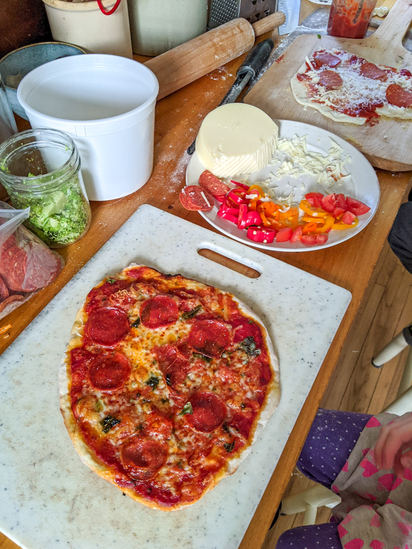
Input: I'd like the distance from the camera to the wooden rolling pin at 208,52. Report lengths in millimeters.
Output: Maybe 895 mm.
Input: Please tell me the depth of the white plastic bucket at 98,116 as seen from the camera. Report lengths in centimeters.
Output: 70.3 cm from the camera.
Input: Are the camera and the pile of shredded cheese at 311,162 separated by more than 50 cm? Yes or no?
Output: yes
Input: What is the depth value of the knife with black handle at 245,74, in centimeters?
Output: Approximately 88.5 cm.
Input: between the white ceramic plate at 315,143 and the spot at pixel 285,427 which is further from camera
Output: The white ceramic plate at 315,143 is more distant.
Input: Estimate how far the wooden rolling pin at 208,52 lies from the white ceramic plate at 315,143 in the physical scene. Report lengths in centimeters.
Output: My estimate is 24.3 cm.
